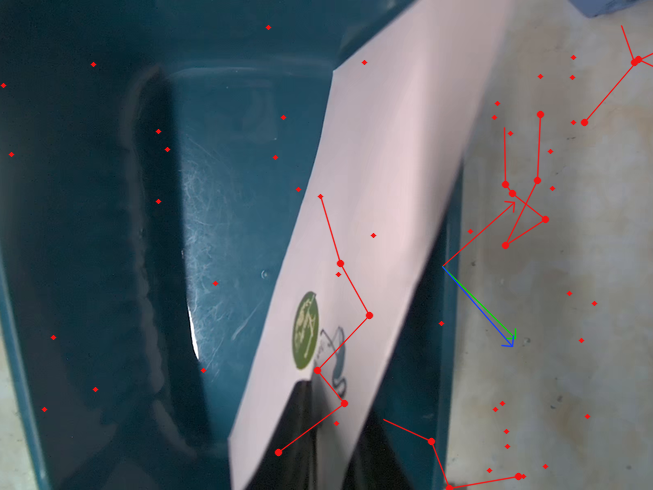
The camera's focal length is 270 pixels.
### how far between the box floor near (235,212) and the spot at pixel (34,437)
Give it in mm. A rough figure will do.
115 mm

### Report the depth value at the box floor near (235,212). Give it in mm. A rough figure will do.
154 mm

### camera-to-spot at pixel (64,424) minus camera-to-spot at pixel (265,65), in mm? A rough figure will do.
-33 mm

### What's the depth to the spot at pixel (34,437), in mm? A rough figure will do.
100 mm

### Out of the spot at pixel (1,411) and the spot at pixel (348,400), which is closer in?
The spot at pixel (348,400)

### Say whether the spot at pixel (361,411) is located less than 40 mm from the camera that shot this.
No

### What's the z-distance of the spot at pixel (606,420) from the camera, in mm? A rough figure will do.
213 mm

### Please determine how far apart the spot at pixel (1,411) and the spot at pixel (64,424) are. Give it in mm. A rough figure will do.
109 mm

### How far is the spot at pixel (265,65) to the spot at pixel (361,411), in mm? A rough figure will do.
153 mm

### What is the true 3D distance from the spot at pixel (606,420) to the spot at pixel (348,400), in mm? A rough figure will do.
262 mm

